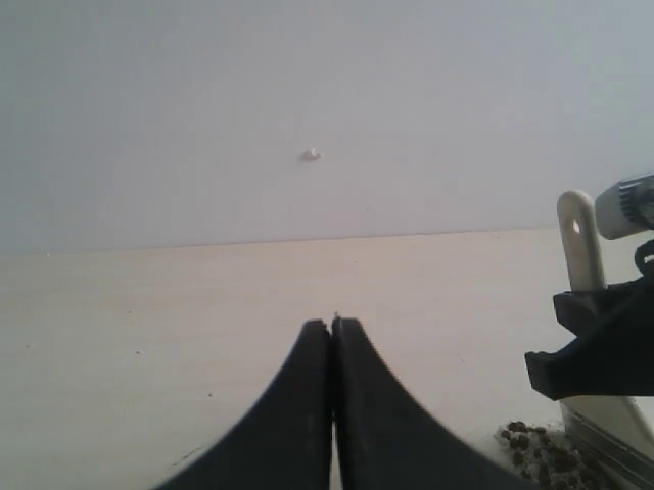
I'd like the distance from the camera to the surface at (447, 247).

Approximately 0.711 m.

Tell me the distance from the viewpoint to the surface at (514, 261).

0.678 m or so.

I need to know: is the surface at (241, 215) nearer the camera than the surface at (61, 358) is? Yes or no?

no

